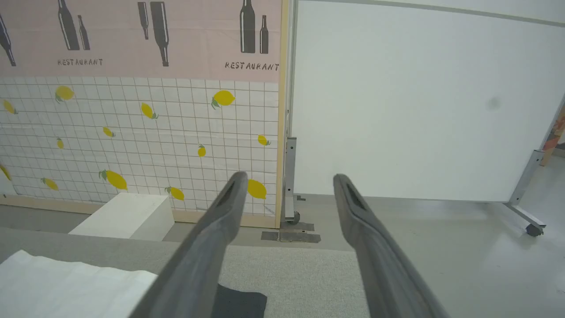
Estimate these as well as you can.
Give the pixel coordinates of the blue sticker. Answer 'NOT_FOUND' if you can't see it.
NOT_FOUND
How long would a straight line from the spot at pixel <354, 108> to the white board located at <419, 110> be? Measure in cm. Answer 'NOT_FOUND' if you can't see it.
27.8 centimeters.
